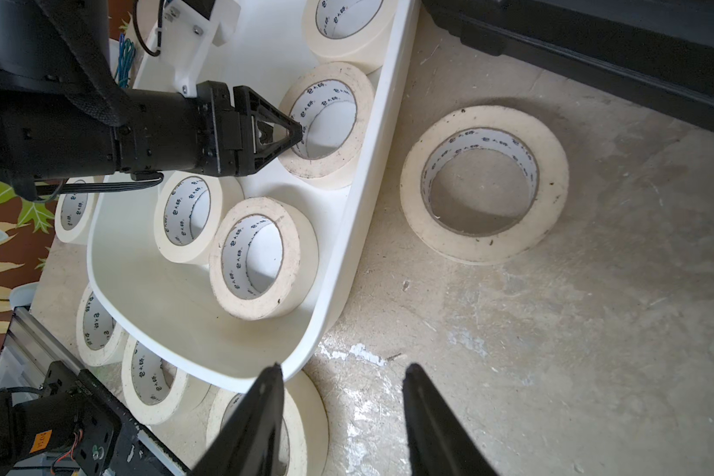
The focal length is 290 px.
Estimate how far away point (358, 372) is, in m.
0.266
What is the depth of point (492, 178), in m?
0.251
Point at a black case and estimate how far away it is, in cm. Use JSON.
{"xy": [645, 27], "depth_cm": 16.6}
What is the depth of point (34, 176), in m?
0.166
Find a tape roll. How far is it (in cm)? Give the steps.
Location: (498, 128)
Endpoints: (429, 128), (540, 239)
Span in pixels = sqrt((540 - 429)^2 + (239 - 128)^2) = 157 px
Real span: about 11.3 cm
Depth = focal length * real span / span in pixels = 290 * 11.3 / 157 = 20.9 cm
